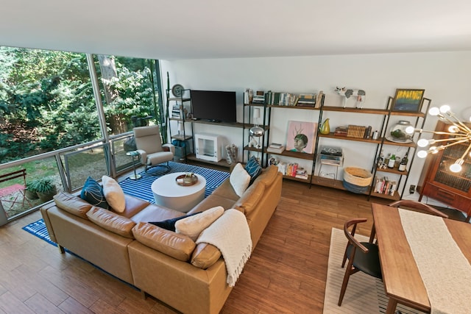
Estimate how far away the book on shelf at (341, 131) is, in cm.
392.4
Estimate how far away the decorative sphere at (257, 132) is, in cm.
369.9
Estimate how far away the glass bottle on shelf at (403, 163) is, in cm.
360.9
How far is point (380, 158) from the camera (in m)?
3.85
